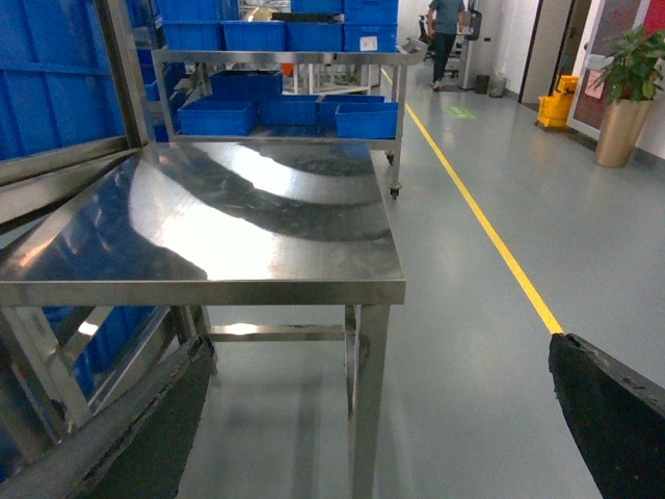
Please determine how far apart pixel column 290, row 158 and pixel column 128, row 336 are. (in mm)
678 mm
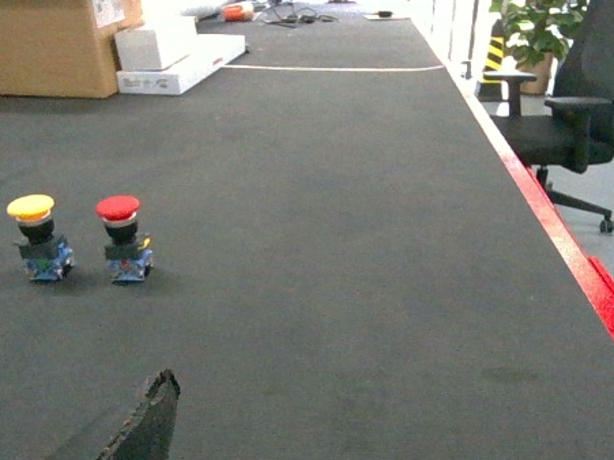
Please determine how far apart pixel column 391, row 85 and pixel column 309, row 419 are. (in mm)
1025 mm
